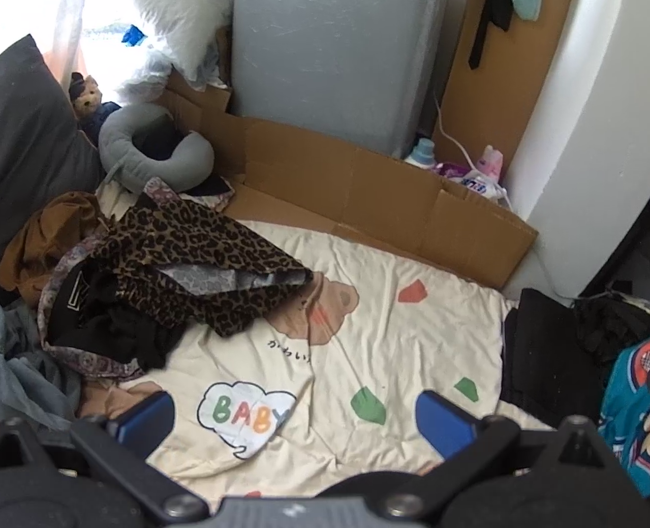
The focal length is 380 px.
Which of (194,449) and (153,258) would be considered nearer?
(194,449)

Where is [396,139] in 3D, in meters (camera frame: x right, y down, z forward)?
(0.163, -0.285, 0.823)

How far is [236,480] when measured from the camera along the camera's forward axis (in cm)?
48.6

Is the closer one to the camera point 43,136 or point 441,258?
point 43,136

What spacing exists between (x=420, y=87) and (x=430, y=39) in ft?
0.398

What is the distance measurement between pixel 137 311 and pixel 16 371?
24.8 centimetres

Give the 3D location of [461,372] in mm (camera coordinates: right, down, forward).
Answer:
(266, 202, 676)

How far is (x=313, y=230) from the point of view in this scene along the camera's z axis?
91.0 centimetres

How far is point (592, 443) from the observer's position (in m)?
0.072

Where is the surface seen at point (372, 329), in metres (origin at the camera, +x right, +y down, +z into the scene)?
(0.093, 0.125, 0.718)

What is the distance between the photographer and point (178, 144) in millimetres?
848

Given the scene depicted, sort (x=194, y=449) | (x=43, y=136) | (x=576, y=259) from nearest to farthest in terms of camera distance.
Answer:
1. (x=194, y=449)
2. (x=43, y=136)
3. (x=576, y=259)

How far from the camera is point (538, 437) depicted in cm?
8.4

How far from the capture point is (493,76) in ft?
2.665

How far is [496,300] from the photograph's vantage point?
804mm

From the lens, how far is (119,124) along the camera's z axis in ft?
2.449

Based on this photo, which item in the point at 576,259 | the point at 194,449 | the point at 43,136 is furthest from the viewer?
the point at 576,259

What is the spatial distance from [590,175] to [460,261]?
369 millimetres

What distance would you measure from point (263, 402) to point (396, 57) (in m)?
0.703

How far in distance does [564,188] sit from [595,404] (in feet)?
1.513

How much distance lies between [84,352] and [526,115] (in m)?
1.117

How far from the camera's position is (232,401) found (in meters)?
0.573
